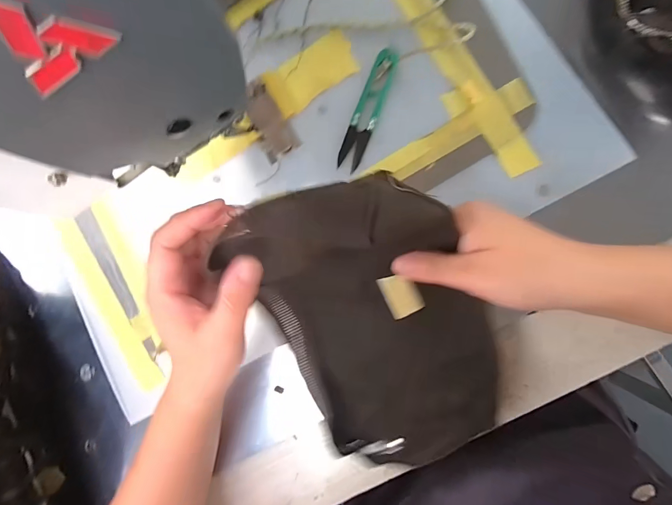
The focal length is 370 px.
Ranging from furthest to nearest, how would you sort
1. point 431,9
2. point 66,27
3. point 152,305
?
point 431,9, point 152,305, point 66,27

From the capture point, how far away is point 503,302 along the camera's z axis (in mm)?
218

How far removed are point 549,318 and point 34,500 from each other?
0.468 meters

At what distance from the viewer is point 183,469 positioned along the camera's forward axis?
0.265m

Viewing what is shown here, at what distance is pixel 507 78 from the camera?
0.966 ft

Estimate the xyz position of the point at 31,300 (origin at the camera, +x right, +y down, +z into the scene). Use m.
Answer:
(-0.311, 0.048, 0.373)

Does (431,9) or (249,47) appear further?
(249,47)

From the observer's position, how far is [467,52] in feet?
0.983

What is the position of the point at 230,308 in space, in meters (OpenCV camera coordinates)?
(-0.061, 0.032, 0.213)

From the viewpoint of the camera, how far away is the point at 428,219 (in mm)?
187

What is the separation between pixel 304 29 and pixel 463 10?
0.136 metres

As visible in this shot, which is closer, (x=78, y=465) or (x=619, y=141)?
(x=619, y=141)

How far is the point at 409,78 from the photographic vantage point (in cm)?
30.8

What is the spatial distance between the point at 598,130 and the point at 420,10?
174 millimetres

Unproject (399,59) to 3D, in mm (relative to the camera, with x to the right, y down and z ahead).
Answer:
(54, -162, 308)

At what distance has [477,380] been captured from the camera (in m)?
0.263

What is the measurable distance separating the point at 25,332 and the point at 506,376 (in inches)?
18.40

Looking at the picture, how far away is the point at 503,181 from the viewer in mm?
296

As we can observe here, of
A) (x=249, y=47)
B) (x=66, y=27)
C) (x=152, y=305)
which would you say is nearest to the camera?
(x=66, y=27)

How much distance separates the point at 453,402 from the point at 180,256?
215 mm

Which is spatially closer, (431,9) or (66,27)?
(66,27)

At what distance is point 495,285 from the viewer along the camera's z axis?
21.6 cm
